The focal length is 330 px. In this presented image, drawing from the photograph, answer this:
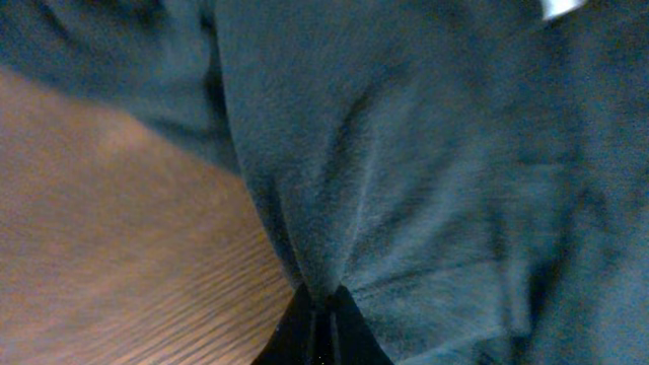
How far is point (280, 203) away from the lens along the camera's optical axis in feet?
0.415

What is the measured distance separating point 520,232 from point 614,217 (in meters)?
0.047

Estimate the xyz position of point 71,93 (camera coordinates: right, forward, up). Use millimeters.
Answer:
(-96, 125, 34)

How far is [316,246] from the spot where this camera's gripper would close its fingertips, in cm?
3.1

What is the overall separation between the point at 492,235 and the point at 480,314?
3.4cm

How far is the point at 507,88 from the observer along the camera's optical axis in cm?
15.7

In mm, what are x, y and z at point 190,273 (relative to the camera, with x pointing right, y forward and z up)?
(-49, 122, -34)

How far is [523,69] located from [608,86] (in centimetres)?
4.6

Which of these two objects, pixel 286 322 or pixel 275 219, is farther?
pixel 275 219

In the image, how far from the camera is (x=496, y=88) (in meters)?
0.155

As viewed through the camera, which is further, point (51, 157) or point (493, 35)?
point (493, 35)

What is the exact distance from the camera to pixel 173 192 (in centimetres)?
12.5

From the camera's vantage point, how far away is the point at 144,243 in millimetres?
122

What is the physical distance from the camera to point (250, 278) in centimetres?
12.4

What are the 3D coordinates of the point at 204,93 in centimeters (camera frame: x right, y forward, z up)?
(-4.6, 13.0, 3.5)

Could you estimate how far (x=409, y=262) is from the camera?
0.437 ft

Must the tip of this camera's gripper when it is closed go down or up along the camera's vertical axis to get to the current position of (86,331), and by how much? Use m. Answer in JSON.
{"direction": "down", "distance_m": 0.019}

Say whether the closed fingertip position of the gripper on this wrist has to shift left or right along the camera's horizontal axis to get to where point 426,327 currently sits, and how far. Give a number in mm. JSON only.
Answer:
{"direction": "right", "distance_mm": 42}

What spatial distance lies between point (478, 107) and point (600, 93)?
67 mm

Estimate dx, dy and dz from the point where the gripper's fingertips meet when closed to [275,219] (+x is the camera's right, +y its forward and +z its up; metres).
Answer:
(-0.017, 0.031, 0.020)

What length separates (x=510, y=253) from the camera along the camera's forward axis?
0.477 feet

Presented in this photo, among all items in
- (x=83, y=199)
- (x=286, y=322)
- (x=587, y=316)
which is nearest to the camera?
(x=286, y=322)

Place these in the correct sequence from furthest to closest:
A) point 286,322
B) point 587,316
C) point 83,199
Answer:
point 587,316
point 83,199
point 286,322

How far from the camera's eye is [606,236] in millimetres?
151

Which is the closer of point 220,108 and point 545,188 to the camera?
point 220,108

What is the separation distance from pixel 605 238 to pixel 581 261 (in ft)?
0.055

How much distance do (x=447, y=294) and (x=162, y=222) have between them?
0.116 m
